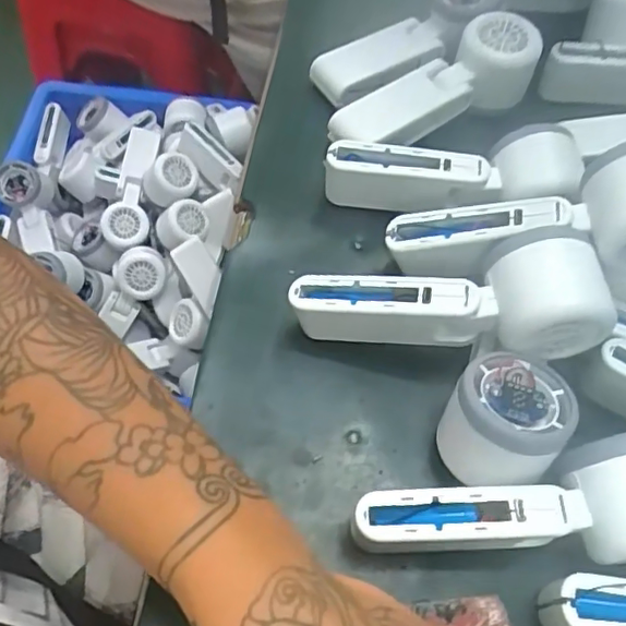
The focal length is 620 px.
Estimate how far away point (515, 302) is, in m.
0.314
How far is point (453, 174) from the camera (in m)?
0.379
